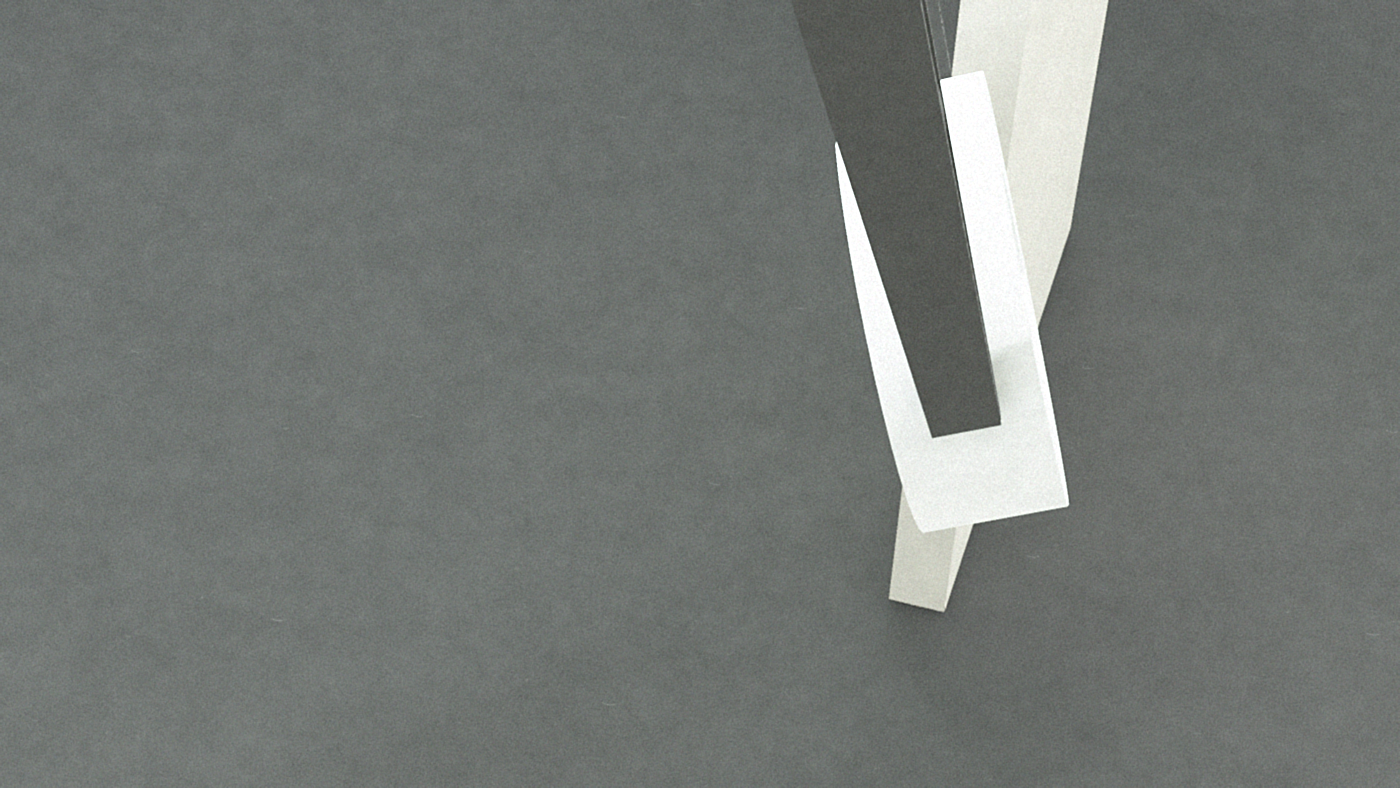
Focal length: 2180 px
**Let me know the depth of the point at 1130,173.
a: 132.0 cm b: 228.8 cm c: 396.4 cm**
b

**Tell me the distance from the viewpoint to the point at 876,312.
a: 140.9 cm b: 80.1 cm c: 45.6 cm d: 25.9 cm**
d

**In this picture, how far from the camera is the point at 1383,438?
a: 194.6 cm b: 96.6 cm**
a

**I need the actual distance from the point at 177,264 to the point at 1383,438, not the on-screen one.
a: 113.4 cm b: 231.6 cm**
a

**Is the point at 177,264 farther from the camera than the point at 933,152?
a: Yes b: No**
a

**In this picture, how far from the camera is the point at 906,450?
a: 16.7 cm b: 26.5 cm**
b

